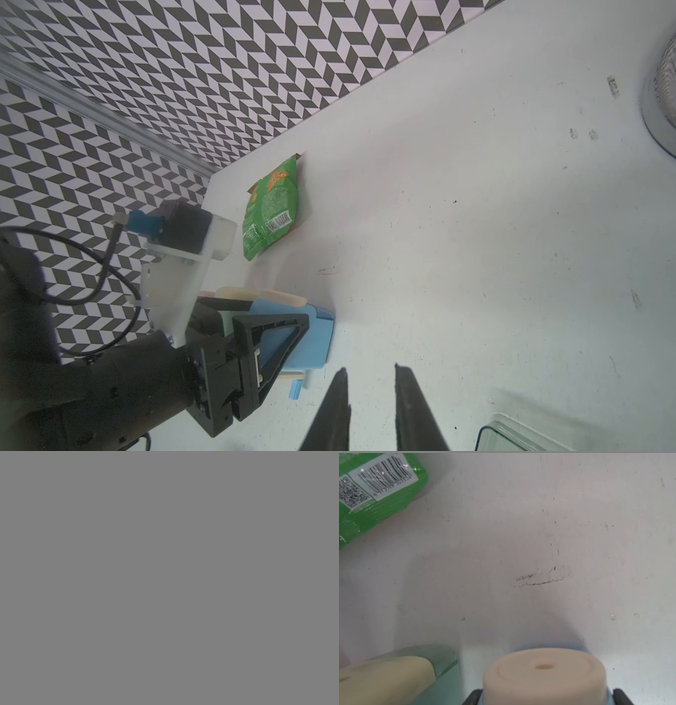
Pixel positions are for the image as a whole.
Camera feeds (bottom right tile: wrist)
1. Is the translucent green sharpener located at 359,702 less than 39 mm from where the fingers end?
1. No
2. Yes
1.
